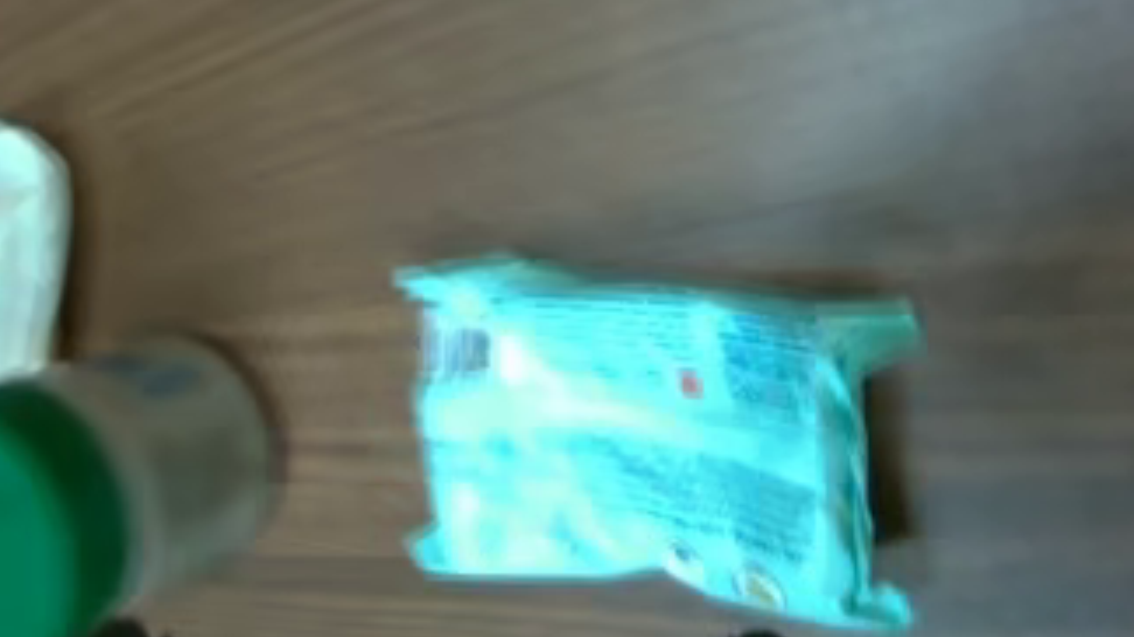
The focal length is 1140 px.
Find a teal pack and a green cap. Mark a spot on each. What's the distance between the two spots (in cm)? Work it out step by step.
Teal pack: at (638, 411), depth ≈ 25.5 cm
Green cap: at (1, 495), depth ≈ 26.1 cm
Offset in the image plane ≈ 14.7 cm
Depth offset = 26.1 − 25.5 = 0.6 cm
Distance = √(offset in the image plane² + depth offset²) = √(14.7² + 0.6²) = 14.7 cm
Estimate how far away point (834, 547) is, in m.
0.236
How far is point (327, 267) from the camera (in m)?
0.313
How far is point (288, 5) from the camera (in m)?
0.306
